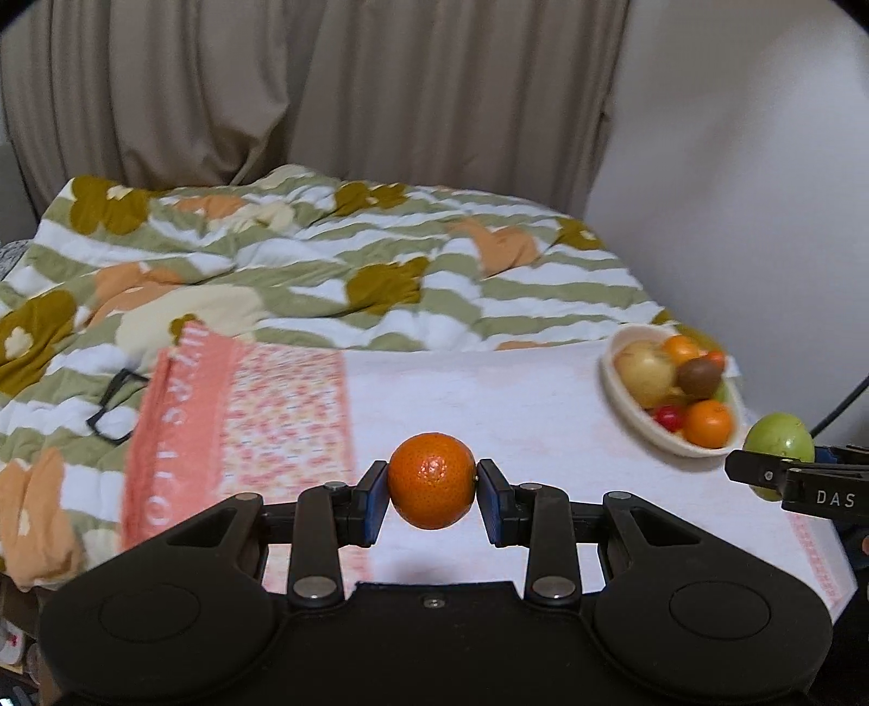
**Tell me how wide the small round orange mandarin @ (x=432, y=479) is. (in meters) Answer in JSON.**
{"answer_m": 0.030}

